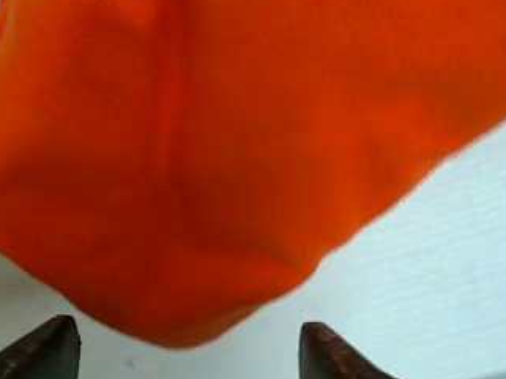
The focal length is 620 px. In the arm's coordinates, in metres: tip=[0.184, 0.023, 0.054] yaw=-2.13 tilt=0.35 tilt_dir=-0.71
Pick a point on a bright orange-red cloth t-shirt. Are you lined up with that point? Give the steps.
Bright orange-red cloth t-shirt: at (223, 68)
Spot straight below the gripper: (186, 334)
Gap right in the picture ≈ 0.007 m
Gap up in the picture ≈ 0.064 m
Picture right, in the arm's axes = (cos(yaw), sin(yaw)) = (cos(-2.13), sin(-2.13)) = (-0.531, -0.848)
Picture up, in the arm's axes = (-sin(yaw), cos(yaw)) = (0.848, -0.531)
Move = gap right × picture right + gap up × picture up = 0.007 × (-0.531, -0.848) + 0.064 × (0.848, -0.531) = (0.051, -0.040) m
Goal = tip + move = (0.184, 0.023) + (0.051, -0.040) = (0.235, -0.017) m
Length of the move = √(0.051² + (-0.040)²) = 0.065 m
Lined up (within 0.02 m)? 0.065 ≥ 0.02, so no
